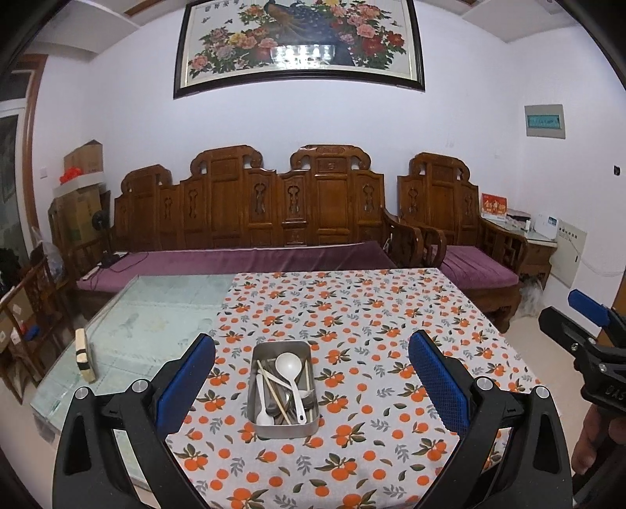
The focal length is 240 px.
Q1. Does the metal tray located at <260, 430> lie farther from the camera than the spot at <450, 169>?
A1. no

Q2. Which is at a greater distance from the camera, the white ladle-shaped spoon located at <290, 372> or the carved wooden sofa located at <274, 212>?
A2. carved wooden sofa

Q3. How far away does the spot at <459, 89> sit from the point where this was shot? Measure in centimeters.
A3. 121.2

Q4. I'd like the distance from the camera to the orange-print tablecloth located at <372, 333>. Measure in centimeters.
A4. 60.2

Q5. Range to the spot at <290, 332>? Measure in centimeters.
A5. 61.2

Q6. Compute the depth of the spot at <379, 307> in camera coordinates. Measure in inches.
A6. 27.9

